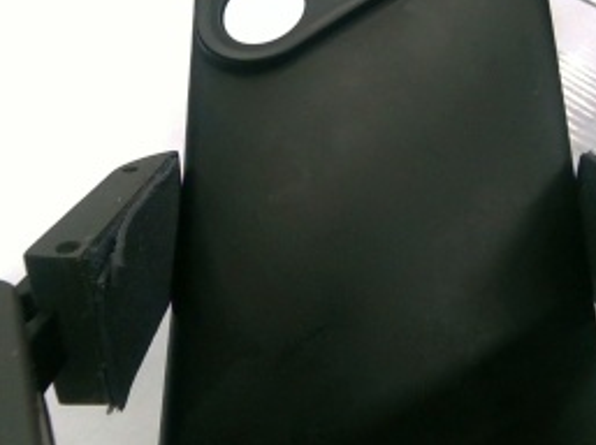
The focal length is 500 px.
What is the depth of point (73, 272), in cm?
6.1
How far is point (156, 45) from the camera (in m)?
0.269
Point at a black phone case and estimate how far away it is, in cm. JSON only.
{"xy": [383, 327], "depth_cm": 7.5}
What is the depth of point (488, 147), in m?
0.082
